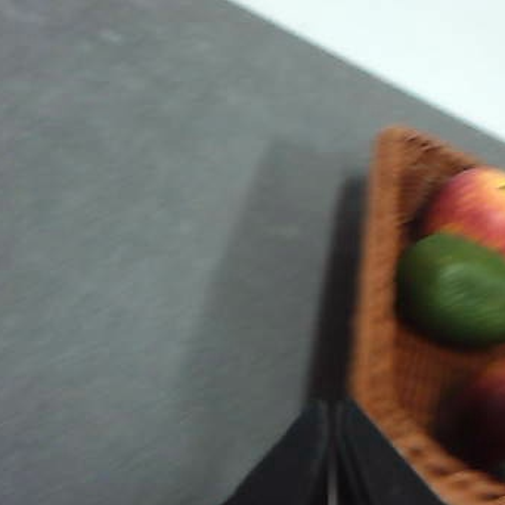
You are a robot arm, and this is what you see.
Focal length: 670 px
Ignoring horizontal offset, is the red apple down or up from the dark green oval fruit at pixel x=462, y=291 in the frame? Up.
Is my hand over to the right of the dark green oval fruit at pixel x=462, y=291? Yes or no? No.
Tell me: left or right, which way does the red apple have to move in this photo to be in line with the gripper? Left.
